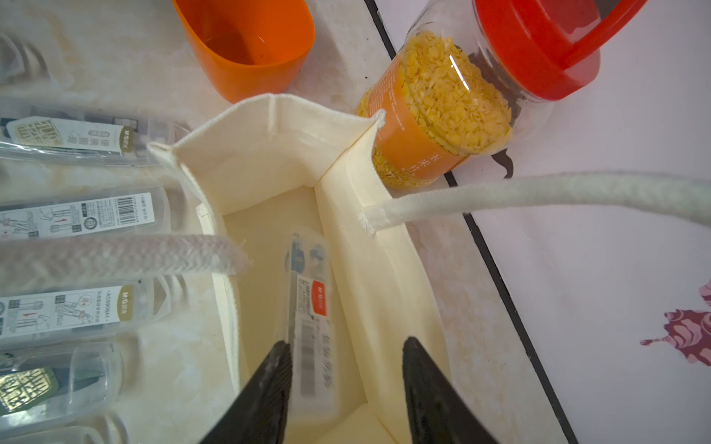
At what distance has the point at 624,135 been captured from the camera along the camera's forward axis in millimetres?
255

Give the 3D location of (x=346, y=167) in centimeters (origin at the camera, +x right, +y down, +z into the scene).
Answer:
(0.0, -3.0, 17.1)

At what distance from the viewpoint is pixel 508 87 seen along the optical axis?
0.178 metres

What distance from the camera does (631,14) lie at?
0.134 metres

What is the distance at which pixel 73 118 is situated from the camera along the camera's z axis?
0.197 metres

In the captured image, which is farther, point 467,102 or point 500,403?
point 500,403

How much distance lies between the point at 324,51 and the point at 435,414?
0.367 metres

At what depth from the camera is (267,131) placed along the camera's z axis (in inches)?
5.44

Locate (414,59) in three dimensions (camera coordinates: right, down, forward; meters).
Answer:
(0.058, -0.123, 0.212)

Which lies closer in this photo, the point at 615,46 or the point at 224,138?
the point at 224,138

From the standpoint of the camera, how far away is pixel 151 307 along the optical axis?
0.197m

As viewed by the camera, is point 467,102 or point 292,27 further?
point 292,27

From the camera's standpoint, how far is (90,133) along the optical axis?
0.198 meters

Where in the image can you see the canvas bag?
(269, 161)

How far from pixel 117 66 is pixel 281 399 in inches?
12.05

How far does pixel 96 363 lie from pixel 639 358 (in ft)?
1.862

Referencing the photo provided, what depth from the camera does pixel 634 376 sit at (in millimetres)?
323

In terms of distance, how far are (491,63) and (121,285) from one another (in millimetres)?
306
